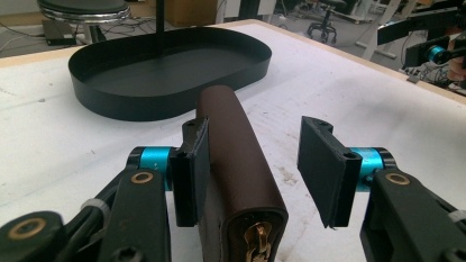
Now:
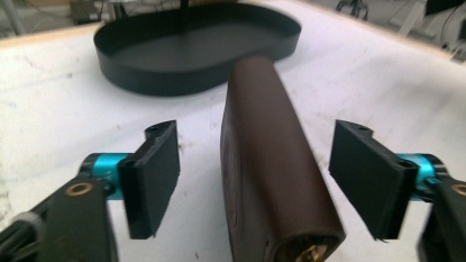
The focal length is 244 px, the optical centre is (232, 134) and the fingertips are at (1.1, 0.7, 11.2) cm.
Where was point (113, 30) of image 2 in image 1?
[89, 55]
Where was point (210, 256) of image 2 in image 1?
out of view
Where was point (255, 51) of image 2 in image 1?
[229, 75]
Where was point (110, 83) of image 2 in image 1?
[85, 109]
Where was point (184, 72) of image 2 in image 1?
[159, 97]
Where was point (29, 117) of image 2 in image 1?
out of view
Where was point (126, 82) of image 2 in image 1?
[101, 108]
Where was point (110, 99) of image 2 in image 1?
[84, 124]
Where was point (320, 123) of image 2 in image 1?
[290, 142]
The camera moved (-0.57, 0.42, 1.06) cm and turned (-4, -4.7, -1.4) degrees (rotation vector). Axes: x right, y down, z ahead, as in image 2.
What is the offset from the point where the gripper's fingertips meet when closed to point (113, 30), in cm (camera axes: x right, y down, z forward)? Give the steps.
Match in image 1: (89, 55)
Lens distortion: small
With the camera's turn undone = (89, 55) rotated by (4, 4.7, 1.4) degrees = (114, 36)
Disparity in y = 36 - 30 = 6 px, too small to triangulate
Depth by eye ≈ 28.9 cm
Right of the camera = (x - centre x) * depth / focal length = (113 - 232) * 28.9 / 244 = -14.1 cm
Down from the camera = (y - centre y) * depth / focal length = (30 - 134) * 28.9 / 244 = -12.3 cm
From the fingertips = (right, down, depth) - fingertips = (-14.1, -12.3, 28.9) - (1.1, 0.7, 11.2) = (-15.2, -13.0, 17.7) cm
Between the fingers? no
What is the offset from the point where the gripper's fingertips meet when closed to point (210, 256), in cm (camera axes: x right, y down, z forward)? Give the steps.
Match in image 1: out of view, so can't triangulate
Depth by eye ≈ 13.8 cm
Right of the camera = (x - centre x) * depth / focal length = (210 - 232) * 13.8 / 244 = -1.2 cm
Down from the camera = (y - centre y) * depth / focal length = (256 - 134) * 13.8 / 244 = 6.9 cm
From the fingertips = (right, down, depth) - fingertips = (-1.2, 6.9, 13.8) - (1.1, 0.7, 11.2) = (-2.3, 6.2, 2.6) cm
Between the fingers? no
